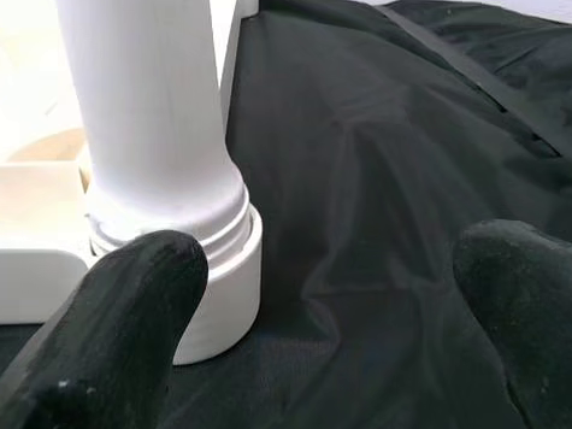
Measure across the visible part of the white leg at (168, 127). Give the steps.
Real size ≈ 3.7 cm
Edge pixels: (88, 141), (221, 118)
Apparent size = sqrt((221 - 88)^2 + (141 - 118)^2) = 135 px
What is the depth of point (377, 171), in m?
0.24
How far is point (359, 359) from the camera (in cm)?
14.9
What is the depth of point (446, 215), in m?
0.21
